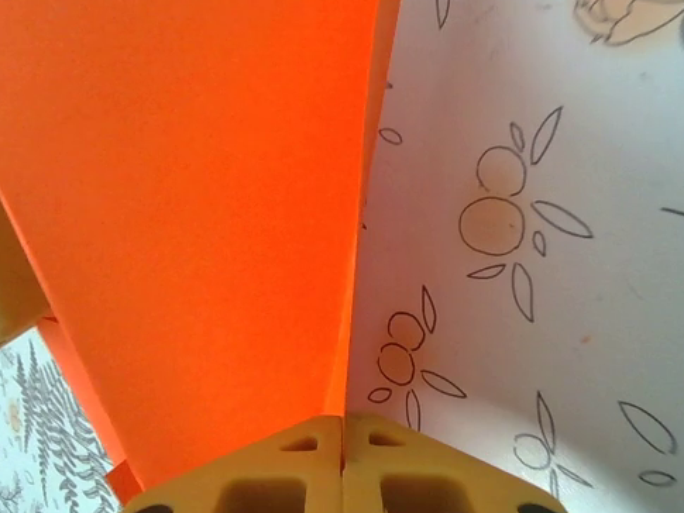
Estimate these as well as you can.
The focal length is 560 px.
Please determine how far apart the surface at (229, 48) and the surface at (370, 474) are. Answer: 7.0 centimeters
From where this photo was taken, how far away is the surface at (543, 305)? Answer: 9.7 centimeters
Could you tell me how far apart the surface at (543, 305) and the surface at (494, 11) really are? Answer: 5.2 centimeters
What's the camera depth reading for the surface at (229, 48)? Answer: 9.2 centimeters
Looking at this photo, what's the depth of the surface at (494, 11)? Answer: 9.7 centimeters
